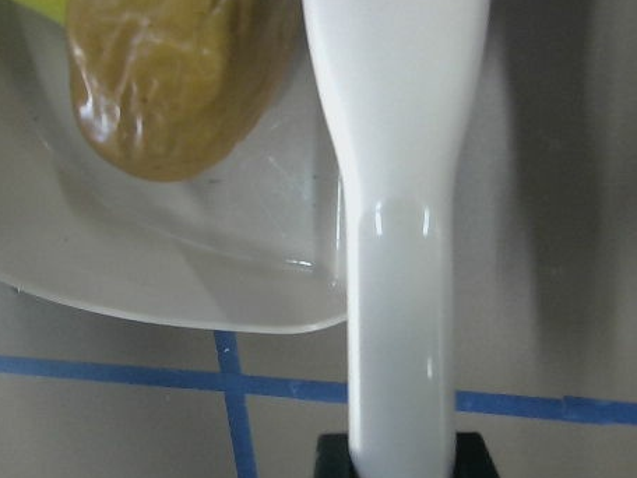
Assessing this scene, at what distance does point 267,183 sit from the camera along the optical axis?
0.238 meters

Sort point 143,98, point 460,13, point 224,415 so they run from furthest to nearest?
1. point 224,415
2. point 143,98
3. point 460,13

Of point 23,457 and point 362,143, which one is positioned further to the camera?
point 23,457

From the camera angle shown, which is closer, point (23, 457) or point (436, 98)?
point (436, 98)

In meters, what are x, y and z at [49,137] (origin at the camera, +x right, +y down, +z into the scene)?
(-0.106, -0.040, 0.262)

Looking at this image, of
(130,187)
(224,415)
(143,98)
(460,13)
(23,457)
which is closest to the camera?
(460,13)

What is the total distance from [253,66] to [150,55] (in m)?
0.029

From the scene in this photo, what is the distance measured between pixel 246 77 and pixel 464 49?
8.1 cm

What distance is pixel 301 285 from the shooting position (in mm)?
249

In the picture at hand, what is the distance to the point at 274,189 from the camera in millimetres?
238

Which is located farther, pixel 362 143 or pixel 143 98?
pixel 143 98

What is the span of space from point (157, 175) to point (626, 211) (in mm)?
152

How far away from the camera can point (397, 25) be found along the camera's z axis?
125 mm

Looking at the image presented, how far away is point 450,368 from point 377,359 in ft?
0.053

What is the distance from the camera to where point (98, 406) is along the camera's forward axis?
0.316m

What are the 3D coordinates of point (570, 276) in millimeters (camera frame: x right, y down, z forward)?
(88, 13, 222)

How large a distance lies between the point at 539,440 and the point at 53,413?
0.757 feet

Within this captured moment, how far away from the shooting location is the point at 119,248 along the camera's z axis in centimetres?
25.9

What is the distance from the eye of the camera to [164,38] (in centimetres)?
18.2

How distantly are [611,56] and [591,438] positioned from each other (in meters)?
0.142

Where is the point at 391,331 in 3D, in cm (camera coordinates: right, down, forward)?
(1.5, 1.9, 13.2)

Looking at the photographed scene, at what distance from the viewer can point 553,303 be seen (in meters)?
0.228

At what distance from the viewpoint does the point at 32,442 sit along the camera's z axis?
0.340 metres
